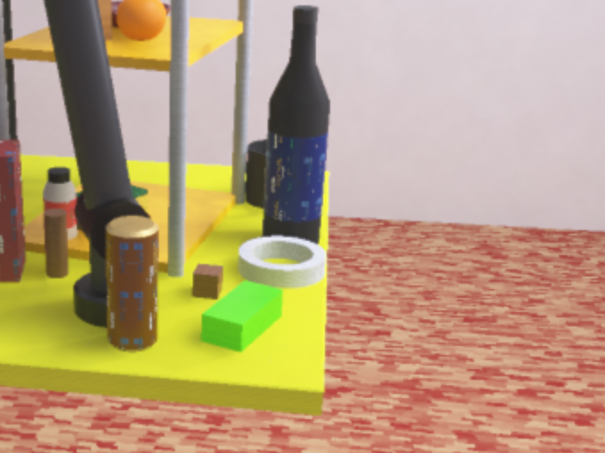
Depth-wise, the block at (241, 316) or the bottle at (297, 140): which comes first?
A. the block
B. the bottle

A

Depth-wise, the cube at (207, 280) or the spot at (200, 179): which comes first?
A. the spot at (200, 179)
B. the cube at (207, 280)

B

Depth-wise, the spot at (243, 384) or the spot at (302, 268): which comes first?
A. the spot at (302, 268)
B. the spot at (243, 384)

B

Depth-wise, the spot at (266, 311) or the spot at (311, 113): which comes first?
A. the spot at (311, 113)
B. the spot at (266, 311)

B

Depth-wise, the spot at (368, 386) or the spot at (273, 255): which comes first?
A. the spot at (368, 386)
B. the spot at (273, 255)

B

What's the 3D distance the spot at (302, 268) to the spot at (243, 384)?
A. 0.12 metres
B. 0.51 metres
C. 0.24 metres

C

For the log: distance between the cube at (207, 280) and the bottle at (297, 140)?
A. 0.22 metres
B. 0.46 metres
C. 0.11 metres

A

